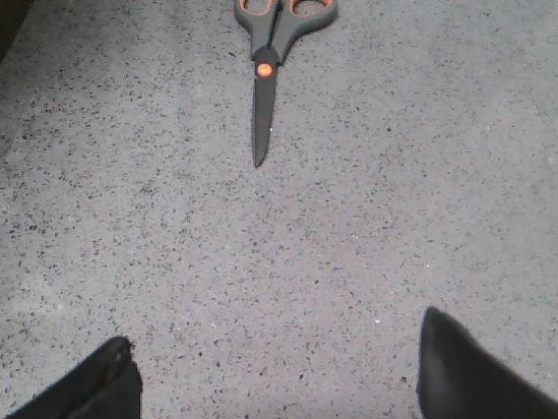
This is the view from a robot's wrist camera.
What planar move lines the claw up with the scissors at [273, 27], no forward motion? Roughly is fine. 4 millimetres to the left / 82 millimetres up
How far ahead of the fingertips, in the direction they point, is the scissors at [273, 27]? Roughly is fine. 310 millimetres
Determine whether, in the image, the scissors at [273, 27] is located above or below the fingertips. above
